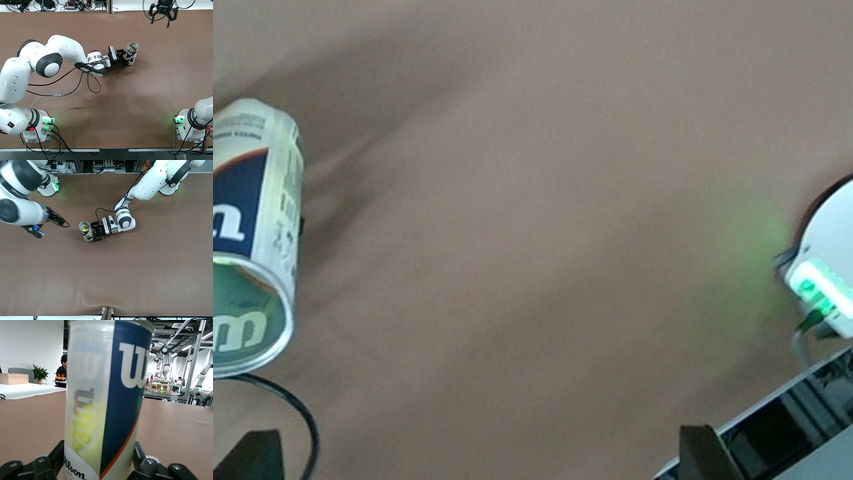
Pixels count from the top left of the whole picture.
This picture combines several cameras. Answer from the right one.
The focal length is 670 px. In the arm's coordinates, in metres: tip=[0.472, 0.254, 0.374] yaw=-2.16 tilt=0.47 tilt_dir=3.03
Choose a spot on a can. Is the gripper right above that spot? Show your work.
Can: pixel (222, 251)
Where the gripper would land: (386, 22)
Offset right in the image: about -0.096 m
Offset up in the image: about -0.052 m
Image right, in the arm's axes = (cos(yaw), sin(yaw)) = (cos(-2.16), sin(-2.16)) = (-0.556, -0.831)
Image up, in the arm's axes = (-sin(yaw), cos(yaw)) = (0.831, -0.556)
Move = offset right * image right + offset up * image up = -0.096 * (-0.556, -0.831) + (-0.052) * (0.831, -0.556) = (0.010, 0.109) m
Target = tip + move = (0.472, 0.254) + (0.010, 0.109) = (0.482, 0.363) m
Length of the move = sqrt(0.010^2 + 0.109^2) = 0.109 m
Lined up (within 0.02 m)? 0.109 >= 0.02, so no
